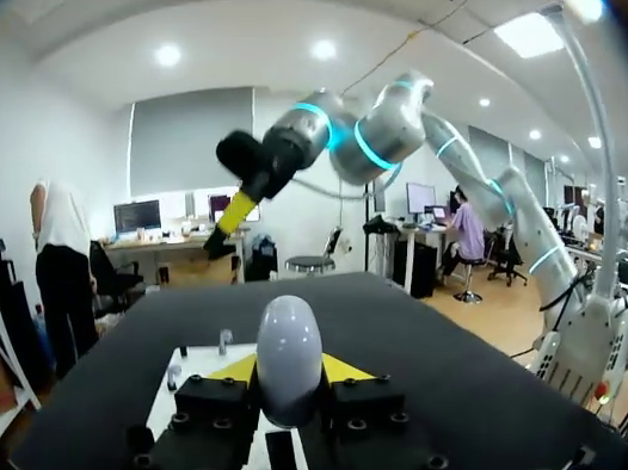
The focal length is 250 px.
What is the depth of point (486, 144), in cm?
301.8
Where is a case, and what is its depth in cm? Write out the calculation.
Pixel: (289, 341)
Opposite edges: (257, 362), (322, 360)
Size in the image = √((322 - 257)² + (362 - 360)²) = 65 px
Real size ≈ 2.6 cm
Depth = focal length × real size / size in the image = 250 × 2.6 / 65 = 10.0 cm
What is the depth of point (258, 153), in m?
0.312
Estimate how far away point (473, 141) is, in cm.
298.6
